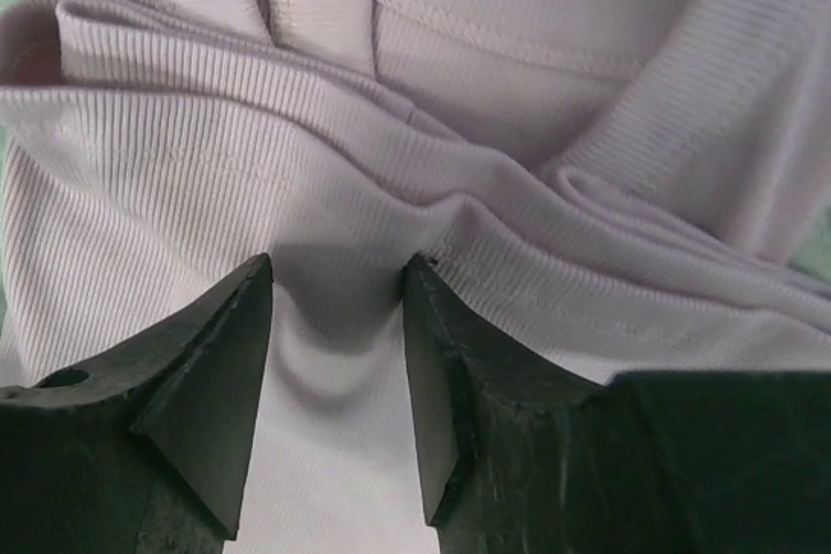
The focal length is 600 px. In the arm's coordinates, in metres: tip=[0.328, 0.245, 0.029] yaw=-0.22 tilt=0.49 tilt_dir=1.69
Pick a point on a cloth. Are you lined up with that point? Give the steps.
Cloth: at (524, 61)
Going straight down, the gripper lands at: (337, 263)
Gap right in the picture ≈ 0.042 m
Gap up in the picture ≈ 0.048 m
Picture right, in the arm's axes = (cos(yaw), sin(yaw)) = (cos(-0.22), sin(-0.22)) = (0.976, -0.218)
Picture up, in the arm's axes = (-sin(yaw), cos(yaw)) = (0.218, 0.976)
Move = gap right × picture right + gap up × picture up = 0.042 × (0.976, -0.218) + 0.048 × (0.218, 0.976) = (0.051, 0.038) m
Goal = tip + move = (0.328, 0.245) + (0.051, 0.038) = (0.379, 0.283) m
Distance to move = √(0.051² + 0.038²) = 0.064 m
Lined up (within 0.02 m)? 0.064 ≥ 0.02, so no
